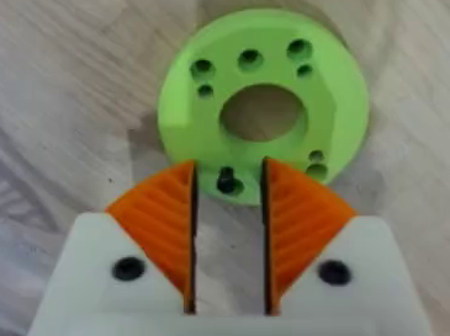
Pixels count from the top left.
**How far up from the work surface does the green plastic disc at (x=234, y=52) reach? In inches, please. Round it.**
approximately 1 in

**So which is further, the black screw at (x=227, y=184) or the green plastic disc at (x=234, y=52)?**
the black screw

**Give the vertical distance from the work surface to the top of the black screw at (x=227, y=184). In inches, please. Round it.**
approximately 1 in

